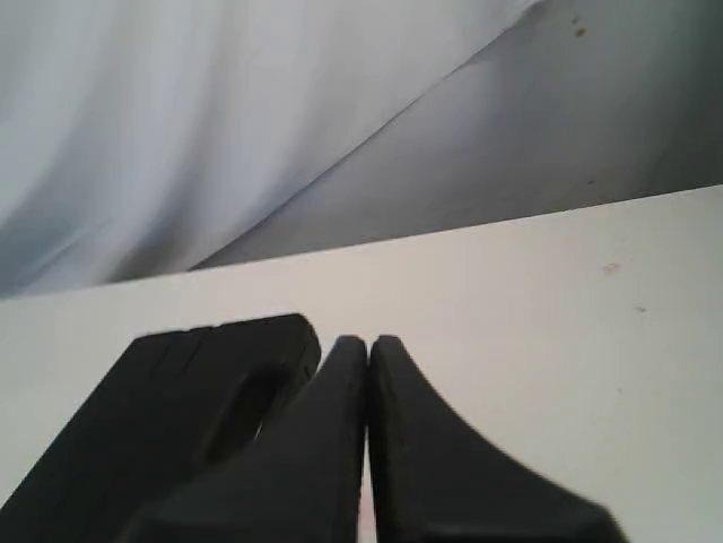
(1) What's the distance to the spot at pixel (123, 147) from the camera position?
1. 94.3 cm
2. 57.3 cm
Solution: 1
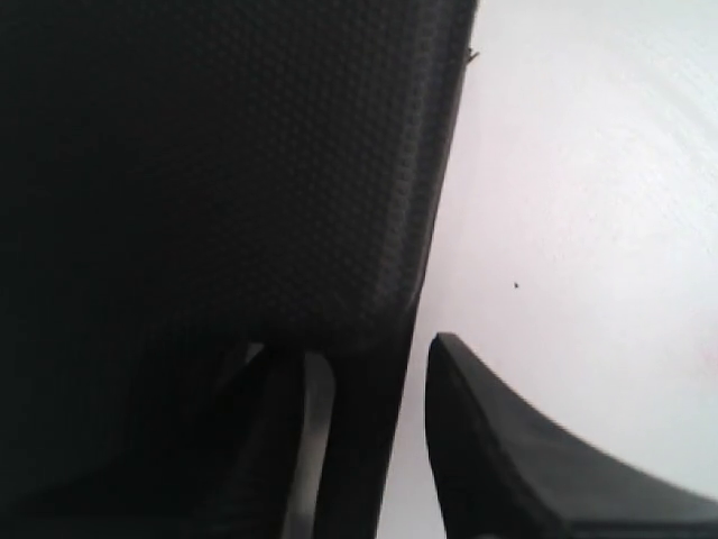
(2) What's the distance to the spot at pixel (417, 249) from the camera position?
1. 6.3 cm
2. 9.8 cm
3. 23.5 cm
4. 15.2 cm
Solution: 2
